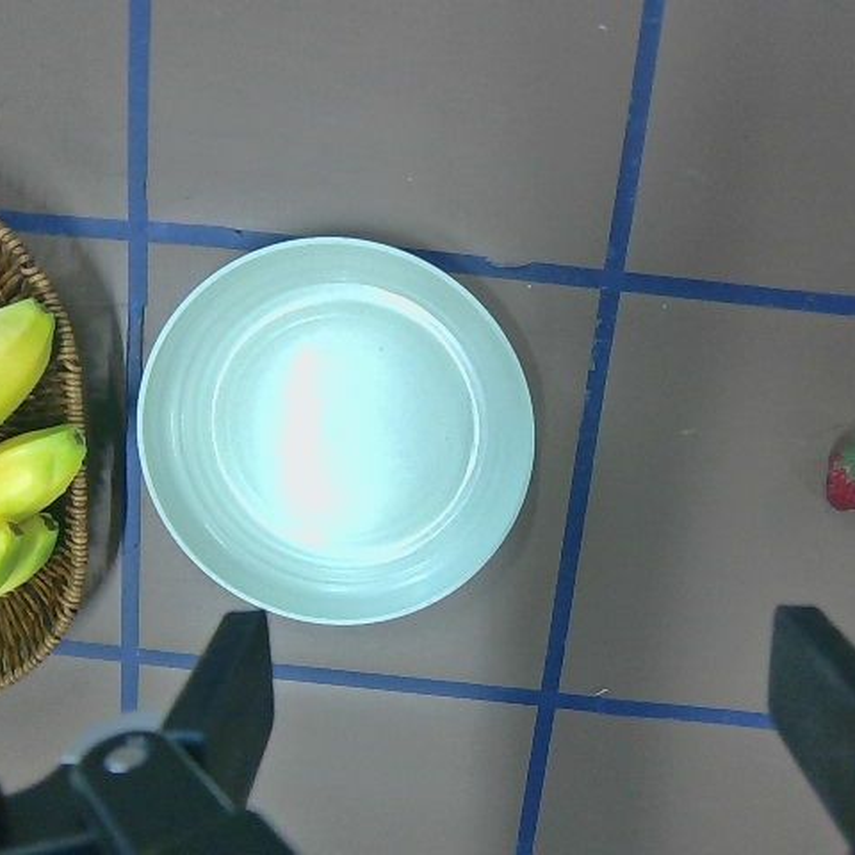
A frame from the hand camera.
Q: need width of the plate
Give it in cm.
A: 20
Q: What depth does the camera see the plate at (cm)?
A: 43
